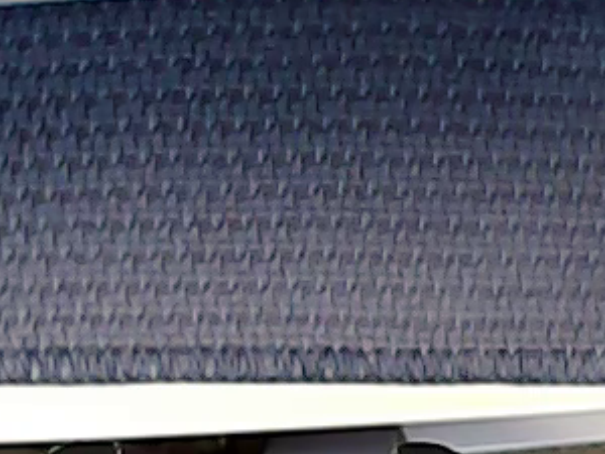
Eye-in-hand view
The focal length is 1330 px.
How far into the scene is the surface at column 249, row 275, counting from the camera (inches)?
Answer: around 13.6 in
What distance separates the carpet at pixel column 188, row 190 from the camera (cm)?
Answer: around 34.2 cm
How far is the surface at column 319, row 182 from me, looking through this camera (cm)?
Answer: around 34.2 cm
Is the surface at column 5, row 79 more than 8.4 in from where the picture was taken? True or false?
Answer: true
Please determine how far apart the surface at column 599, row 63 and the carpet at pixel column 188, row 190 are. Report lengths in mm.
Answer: around 111 mm
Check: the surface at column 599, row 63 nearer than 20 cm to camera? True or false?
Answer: false
